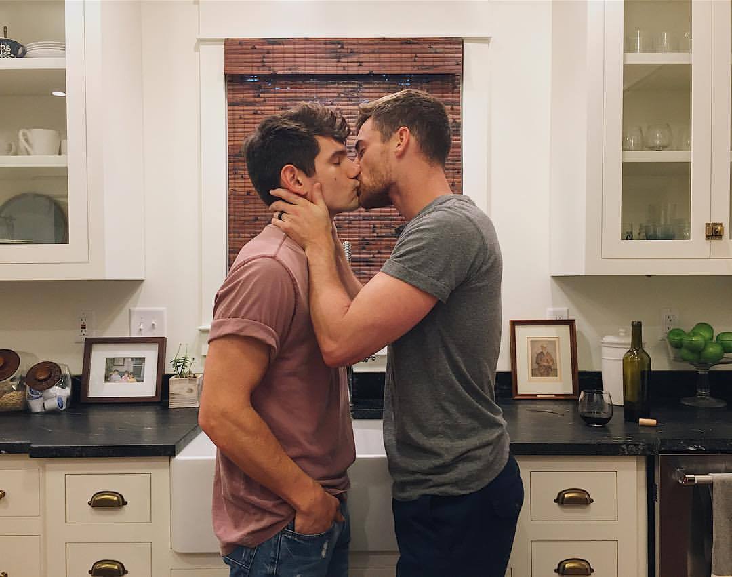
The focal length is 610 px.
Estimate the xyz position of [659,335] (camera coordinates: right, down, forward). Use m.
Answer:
(1.11, 0.18, 2.30)

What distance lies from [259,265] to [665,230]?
57.4 inches

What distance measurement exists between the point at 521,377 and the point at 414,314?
47.9 inches

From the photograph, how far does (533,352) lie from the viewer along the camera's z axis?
2.25m

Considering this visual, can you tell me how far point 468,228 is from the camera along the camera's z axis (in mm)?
1192

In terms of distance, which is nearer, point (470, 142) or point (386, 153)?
point (386, 153)

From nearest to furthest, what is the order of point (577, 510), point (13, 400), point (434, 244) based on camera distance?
point (434, 244) < point (577, 510) < point (13, 400)

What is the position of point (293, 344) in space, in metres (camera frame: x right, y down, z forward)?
(-0.13, 0.10, 1.12)

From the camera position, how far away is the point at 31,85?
1954 millimetres

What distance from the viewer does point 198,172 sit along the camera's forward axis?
2.27 meters

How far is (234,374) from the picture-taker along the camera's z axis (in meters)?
1.03

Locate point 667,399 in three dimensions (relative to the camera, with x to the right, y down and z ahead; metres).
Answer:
(1.12, 0.41, 2.25)

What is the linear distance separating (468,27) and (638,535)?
1.77 meters

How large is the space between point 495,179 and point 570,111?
0.35m

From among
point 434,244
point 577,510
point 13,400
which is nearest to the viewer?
point 434,244

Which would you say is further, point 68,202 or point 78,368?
point 78,368

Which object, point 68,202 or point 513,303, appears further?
point 513,303

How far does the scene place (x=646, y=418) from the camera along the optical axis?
1.83 m

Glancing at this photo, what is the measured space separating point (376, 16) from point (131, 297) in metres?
1.39

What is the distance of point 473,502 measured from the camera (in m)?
1.22

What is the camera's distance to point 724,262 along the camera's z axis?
194 centimetres

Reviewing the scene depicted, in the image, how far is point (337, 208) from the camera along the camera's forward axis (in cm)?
130

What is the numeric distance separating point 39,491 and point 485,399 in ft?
4.03
